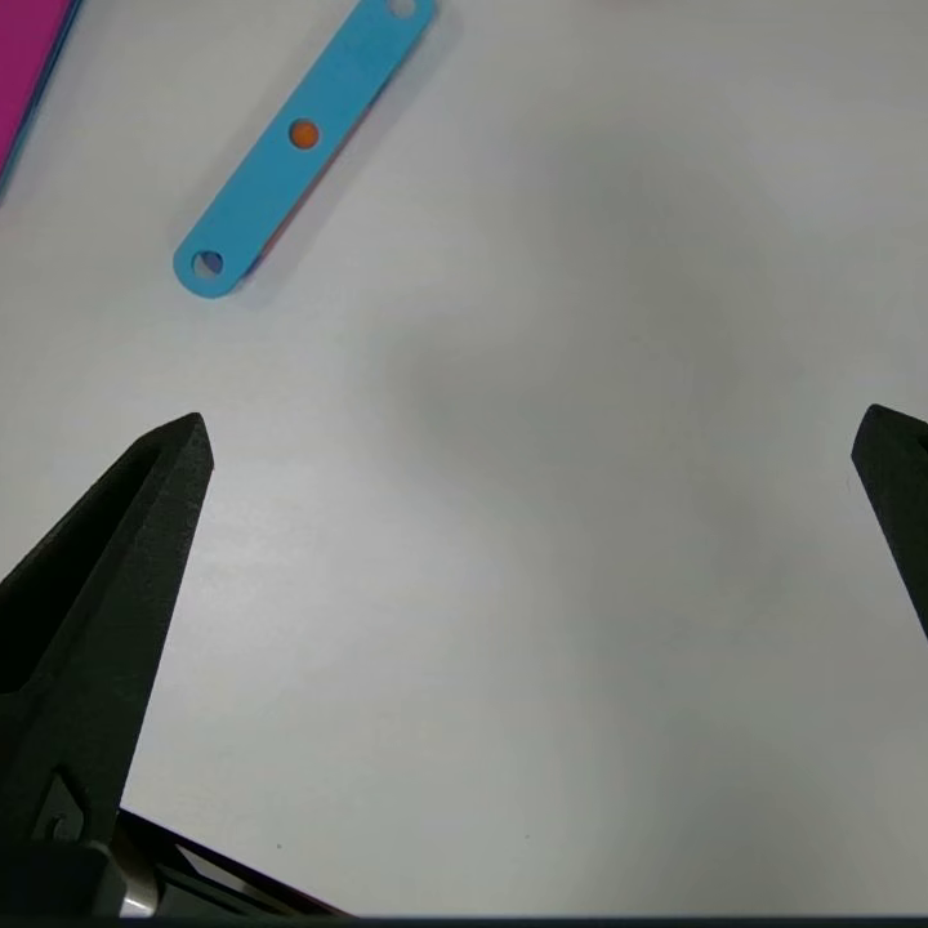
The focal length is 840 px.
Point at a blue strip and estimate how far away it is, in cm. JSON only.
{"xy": [276, 175], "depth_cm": 25.9}
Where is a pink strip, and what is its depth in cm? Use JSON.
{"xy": [13, 47], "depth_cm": 24.9}
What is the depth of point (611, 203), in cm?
28.1
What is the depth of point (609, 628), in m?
0.294
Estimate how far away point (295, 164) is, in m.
0.259
